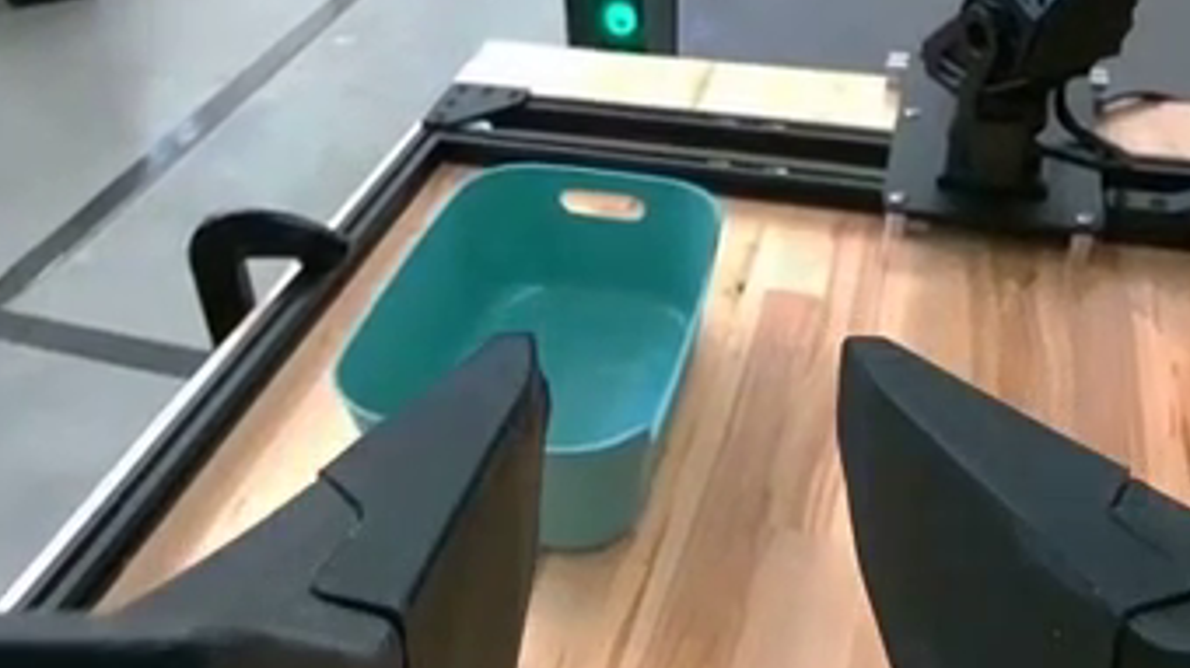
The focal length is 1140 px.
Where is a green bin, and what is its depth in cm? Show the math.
Pixel: (561, 257)
Endpoints: (381, 293), (676, 383)
Size in the image = sqrt((676 - 381)**2 + (383 - 293)**2) = 308 px
Actual size ~ 15.9 cm
Depth = focal length * actual size / size in the image = 1140 * 15.9 / 308 = 58.9 cm
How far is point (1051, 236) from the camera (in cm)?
66.9
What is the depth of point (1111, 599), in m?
0.061
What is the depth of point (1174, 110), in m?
0.794
